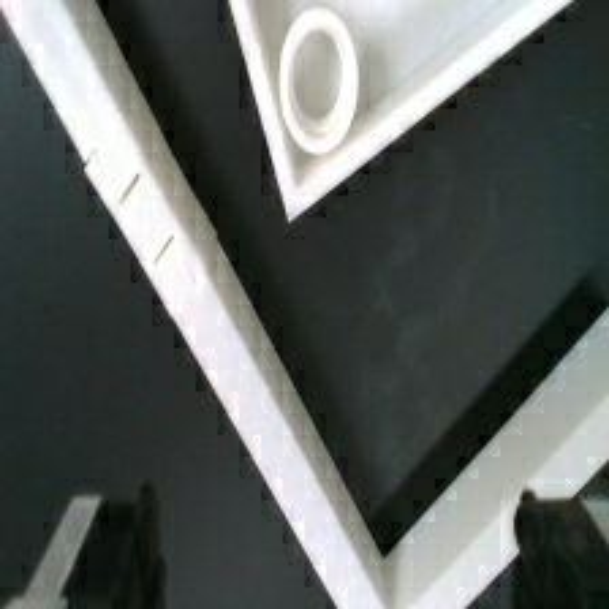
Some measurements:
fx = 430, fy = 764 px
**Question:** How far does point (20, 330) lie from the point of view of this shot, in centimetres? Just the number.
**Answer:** 22.1

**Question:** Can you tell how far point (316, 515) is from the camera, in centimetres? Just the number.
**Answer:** 21.9

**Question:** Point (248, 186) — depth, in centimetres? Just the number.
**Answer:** 20.9

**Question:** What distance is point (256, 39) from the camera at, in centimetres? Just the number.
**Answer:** 16.8

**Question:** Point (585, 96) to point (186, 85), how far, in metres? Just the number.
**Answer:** 0.190

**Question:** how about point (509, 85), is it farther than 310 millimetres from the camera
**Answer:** No.

